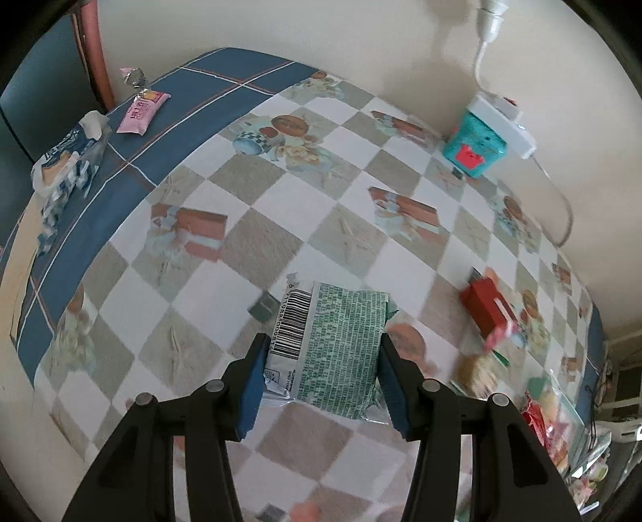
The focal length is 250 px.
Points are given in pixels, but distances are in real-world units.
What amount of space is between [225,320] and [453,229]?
0.909 feet

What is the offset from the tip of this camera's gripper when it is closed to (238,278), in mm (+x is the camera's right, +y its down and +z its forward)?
(-72, -32, 79)

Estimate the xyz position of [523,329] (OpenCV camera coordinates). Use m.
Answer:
(0.284, 0.074, 0.252)

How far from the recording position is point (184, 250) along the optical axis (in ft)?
0.682

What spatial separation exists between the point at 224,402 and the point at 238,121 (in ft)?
1.076

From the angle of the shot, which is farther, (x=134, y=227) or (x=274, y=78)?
(x=274, y=78)

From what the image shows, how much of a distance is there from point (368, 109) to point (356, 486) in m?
0.491

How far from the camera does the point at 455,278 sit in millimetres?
252

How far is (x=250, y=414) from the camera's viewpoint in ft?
0.236

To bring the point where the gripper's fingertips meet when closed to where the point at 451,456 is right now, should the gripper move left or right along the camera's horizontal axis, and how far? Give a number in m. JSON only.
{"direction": "right", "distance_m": 0.033}

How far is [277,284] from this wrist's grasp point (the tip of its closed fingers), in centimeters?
9.6

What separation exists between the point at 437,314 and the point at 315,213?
0.164 m

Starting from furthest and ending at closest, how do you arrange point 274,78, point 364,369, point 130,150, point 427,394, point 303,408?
point 274,78 > point 130,150 > point 303,408 > point 364,369 > point 427,394

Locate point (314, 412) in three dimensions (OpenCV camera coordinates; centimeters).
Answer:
(-0.4, 11.6, 18.6)

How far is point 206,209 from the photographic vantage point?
224 mm

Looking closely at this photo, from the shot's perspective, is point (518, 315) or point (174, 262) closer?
point (174, 262)

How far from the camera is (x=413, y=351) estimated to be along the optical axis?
0.218 metres

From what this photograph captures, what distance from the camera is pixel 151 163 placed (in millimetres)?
229

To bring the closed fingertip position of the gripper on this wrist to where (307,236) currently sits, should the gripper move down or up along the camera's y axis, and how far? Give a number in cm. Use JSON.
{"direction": "up", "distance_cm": 7.2}

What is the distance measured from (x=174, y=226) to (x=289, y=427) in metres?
0.216

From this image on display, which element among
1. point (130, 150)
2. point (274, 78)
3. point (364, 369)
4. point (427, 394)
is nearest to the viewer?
point (427, 394)

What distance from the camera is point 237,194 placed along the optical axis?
0.773 ft

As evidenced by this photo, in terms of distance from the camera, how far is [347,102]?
0.322 meters

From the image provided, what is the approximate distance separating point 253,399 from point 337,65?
506mm

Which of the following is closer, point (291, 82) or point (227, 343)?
point (227, 343)

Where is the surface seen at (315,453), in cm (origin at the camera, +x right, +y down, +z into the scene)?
(-0.4, 15.4, 17.3)

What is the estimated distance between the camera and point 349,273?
9.08 inches
